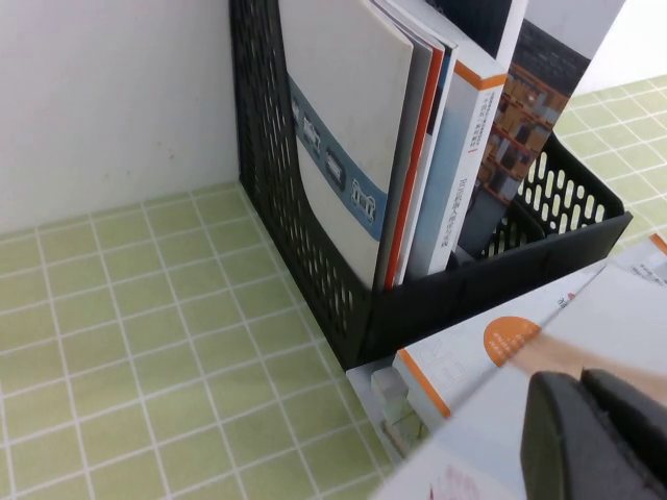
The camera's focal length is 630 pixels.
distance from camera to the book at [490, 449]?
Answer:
About 38.1 cm from the camera.
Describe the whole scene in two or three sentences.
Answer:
A black perforated holder stands against a pale wall with several books upright inside it. In front of it, more printed items with white and orange covers lie flat, partly blurred close to the camera. A dark gripper part shows at the lower right.
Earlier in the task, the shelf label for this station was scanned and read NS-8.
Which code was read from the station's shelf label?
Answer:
NS-8
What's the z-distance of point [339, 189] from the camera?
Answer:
It's 44.2 cm away.
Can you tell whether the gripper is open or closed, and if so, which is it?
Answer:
It can't be told for certain, as only a dark, blurred part of the gripper shows at the lower right.
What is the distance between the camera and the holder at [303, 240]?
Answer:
The depth is 54.6 cm.
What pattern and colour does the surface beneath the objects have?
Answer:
Pale green with a white grid
